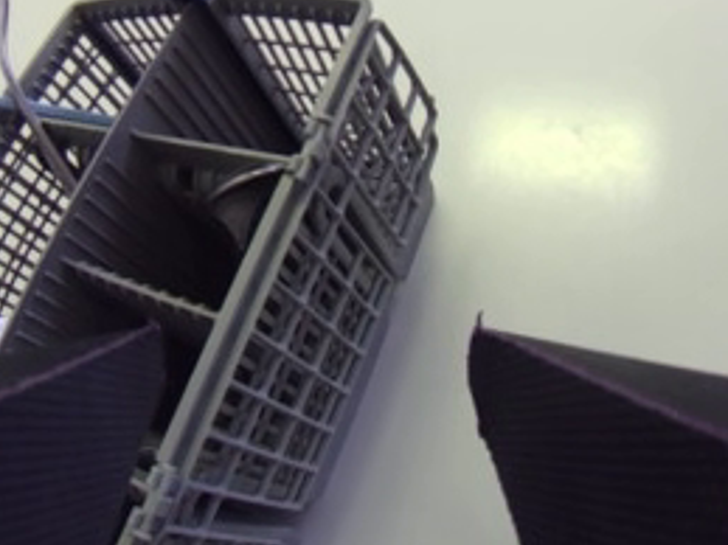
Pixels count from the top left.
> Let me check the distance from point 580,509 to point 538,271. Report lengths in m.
0.229
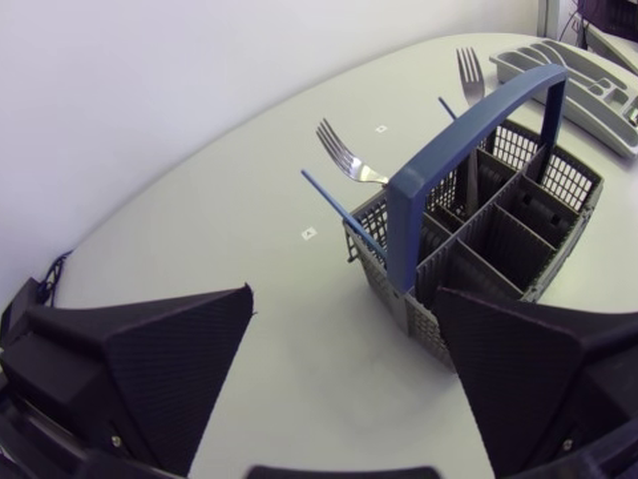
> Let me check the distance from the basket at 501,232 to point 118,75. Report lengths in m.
0.662
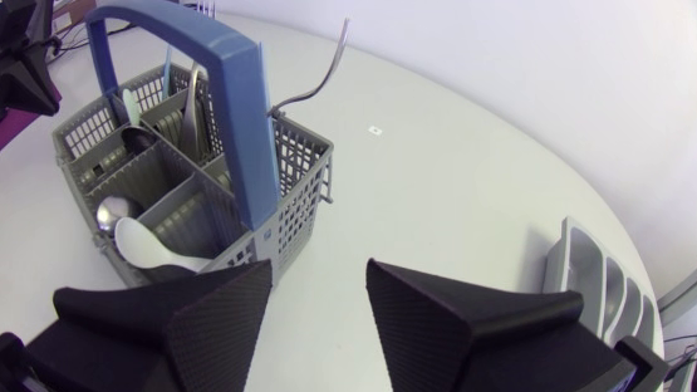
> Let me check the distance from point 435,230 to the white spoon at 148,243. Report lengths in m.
0.278
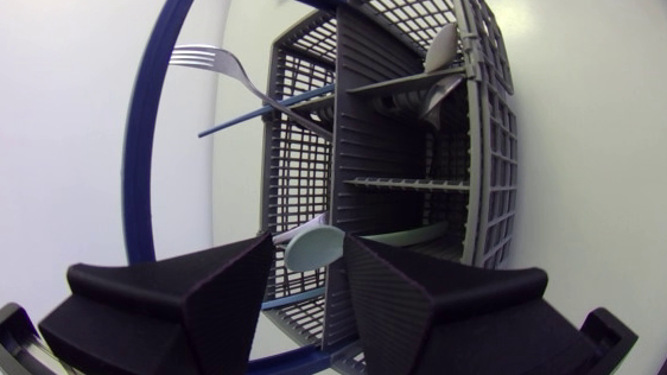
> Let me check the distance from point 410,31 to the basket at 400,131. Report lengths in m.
0.072
